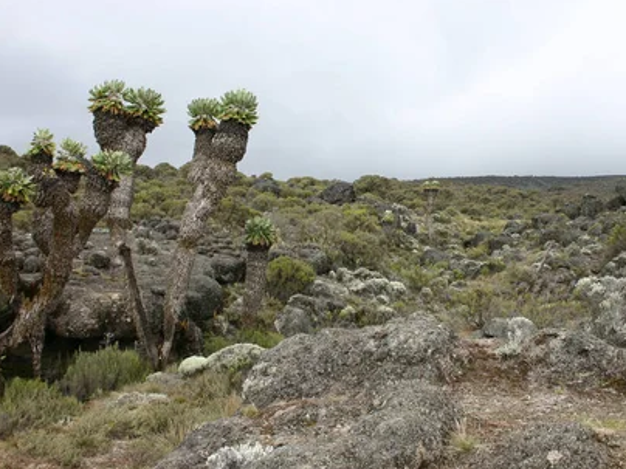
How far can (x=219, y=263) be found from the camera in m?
17.1

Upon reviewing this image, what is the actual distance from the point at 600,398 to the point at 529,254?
23.1m

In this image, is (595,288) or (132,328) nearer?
(132,328)

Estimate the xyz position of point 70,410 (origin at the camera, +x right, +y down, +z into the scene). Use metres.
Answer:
(-3.49, 2.54, 8.61)

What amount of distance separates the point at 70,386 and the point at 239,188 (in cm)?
3170

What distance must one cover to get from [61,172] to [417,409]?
7.89 m

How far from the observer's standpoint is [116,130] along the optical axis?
11359 mm

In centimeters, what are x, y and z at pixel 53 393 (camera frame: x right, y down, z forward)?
(-392, 241, 902)

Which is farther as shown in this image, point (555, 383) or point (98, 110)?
point (98, 110)

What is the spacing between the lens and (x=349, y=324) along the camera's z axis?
1562 cm

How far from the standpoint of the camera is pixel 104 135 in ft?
37.0

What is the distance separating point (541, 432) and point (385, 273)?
1891cm

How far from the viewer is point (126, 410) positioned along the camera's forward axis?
27.8 ft

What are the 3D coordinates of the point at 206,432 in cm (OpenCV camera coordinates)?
(-88, 164, 491)

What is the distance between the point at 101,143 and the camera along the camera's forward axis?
11.4 metres

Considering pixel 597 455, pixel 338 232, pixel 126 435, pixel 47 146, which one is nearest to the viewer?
pixel 597 455

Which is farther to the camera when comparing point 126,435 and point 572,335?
point 126,435

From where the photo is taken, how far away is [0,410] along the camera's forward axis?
815cm

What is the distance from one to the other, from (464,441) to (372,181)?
5251cm

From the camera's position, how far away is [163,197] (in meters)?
32.3

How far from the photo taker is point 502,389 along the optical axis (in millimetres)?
5554

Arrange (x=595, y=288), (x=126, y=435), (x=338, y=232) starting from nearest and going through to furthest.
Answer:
(x=126, y=435), (x=595, y=288), (x=338, y=232)

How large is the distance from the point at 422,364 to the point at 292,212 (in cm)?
2421
